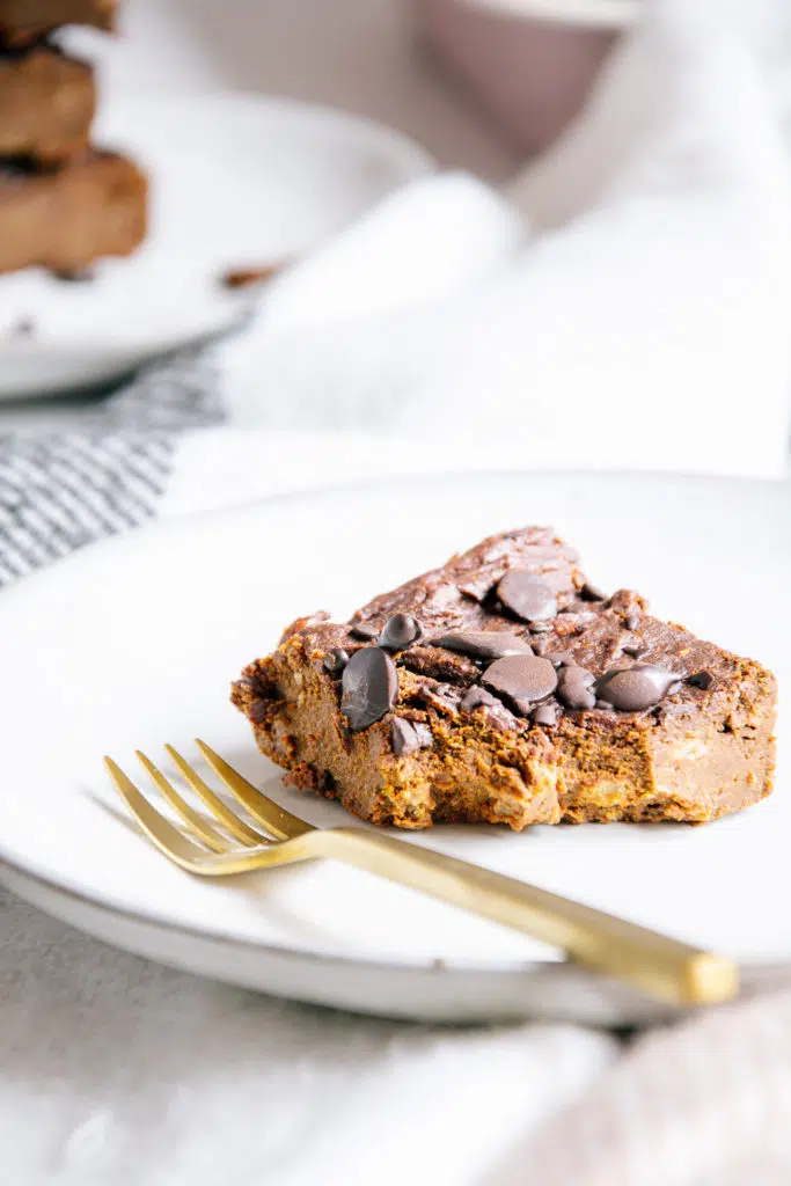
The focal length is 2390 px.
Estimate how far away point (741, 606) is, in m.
0.479
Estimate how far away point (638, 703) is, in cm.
40.7
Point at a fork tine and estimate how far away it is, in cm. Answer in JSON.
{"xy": [255, 798], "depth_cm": 41.1}
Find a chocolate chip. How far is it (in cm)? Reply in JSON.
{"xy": [484, 643], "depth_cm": 41.4}
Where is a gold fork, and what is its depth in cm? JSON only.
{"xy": [417, 873], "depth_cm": 36.2}
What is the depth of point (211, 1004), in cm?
37.6
